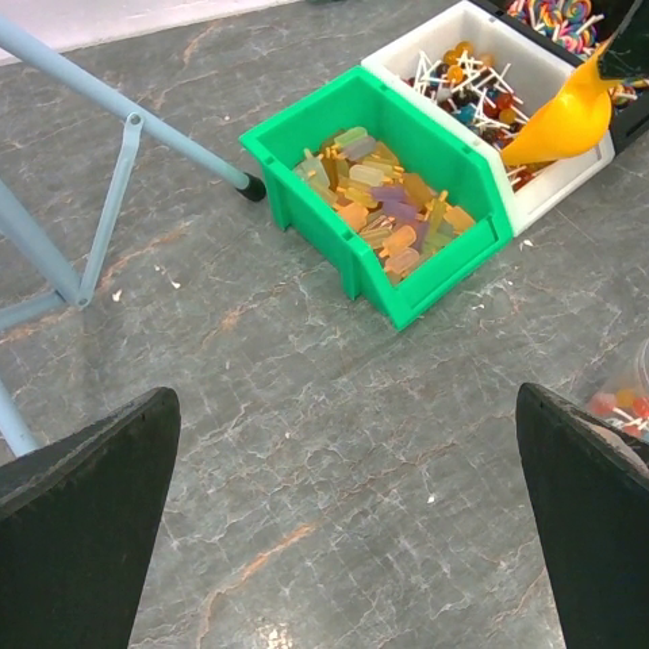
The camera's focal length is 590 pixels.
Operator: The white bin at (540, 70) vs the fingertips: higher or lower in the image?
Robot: Higher
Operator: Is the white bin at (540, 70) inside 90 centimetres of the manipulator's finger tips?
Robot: Yep
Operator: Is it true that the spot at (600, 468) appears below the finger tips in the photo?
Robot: Yep
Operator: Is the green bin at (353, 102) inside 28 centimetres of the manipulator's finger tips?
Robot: Nope
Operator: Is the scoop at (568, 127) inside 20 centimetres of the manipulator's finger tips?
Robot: Nope
